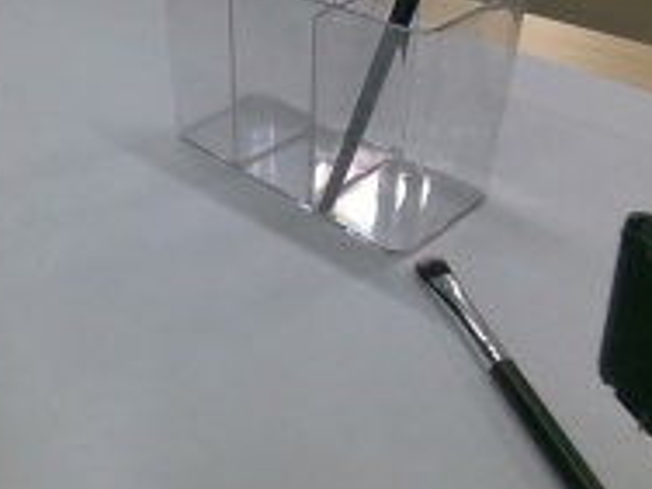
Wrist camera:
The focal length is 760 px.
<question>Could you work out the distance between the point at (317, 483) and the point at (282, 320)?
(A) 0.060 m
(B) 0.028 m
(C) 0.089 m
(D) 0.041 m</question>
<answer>(A) 0.060 m</answer>
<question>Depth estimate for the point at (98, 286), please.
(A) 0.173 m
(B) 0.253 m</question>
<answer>(B) 0.253 m</answer>
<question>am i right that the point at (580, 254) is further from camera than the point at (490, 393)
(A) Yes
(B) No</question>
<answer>(A) Yes</answer>
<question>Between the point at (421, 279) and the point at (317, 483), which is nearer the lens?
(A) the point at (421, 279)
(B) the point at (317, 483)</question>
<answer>(B) the point at (317, 483)</answer>
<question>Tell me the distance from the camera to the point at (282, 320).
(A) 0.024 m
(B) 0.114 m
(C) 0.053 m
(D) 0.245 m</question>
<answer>(D) 0.245 m</answer>
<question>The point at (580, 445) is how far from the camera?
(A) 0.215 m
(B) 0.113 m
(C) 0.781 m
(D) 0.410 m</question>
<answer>(A) 0.215 m</answer>
